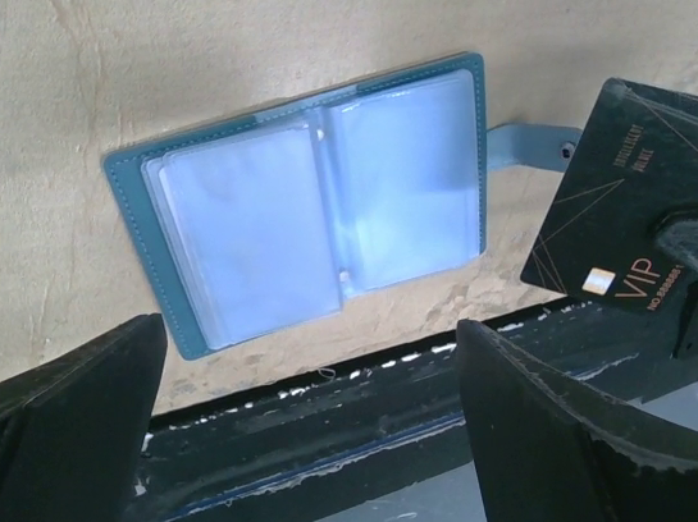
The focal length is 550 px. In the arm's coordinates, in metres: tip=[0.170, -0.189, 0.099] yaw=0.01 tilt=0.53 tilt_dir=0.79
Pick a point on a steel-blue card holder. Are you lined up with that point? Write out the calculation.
Steel-blue card holder: pixel (304, 204)
Where the gripper would land: (237, 211)
Offset right in the image ≈ 0.027 m
Offset up in the image ≈ -0.001 m
Image right, in the arm's axes = (cos(yaw), sin(yaw)) = (cos(0.01), sin(0.01)) = (1.000, 0.010)
Image up, in the arm's axes = (-sin(yaw), cos(yaw)) = (-0.010, 1.000)
Move = offset right × image right + offset up × image up = 0.027 × (1.000, 0.010) + (-0.001) × (-0.010, 1.000) = (0.027, -0.001) m
Target = tip + move = (0.170, -0.189) + (0.027, -0.001) = (0.197, -0.190) m
Distance to move = √(0.027² + (-0.001)²) = 0.027 m
Lined up (within 0.02 m)? 0.027 ≥ 0.02, so no
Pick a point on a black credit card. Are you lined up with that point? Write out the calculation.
Black credit card: pixel (678, 149)
Where the gripper would land: (237, 211)
Offset right in the image ≈ 0.120 m
Offset up in the image ≈ 0.037 m
Image right, in the arm's axes = (cos(yaw), sin(yaw)) = (cos(0.01), sin(0.01)) = (1.000, 0.010)
Image up, in the arm's axes = (-sin(yaw), cos(yaw)) = (-0.010, 1.000)
Move = offset right × image right + offset up × image up = 0.120 × (1.000, 0.010) + 0.037 × (-0.010, 1.000) = (0.120, 0.038) m
Target = tip + move = (0.170, -0.189) + (0.120, 0.038) = (0.290, -0.151) m
Distance to move = √(0.120² + 0.038²) = 0.126 m
Lined up (within 0.02 m)? 0.126 ≥ 0.02, so no
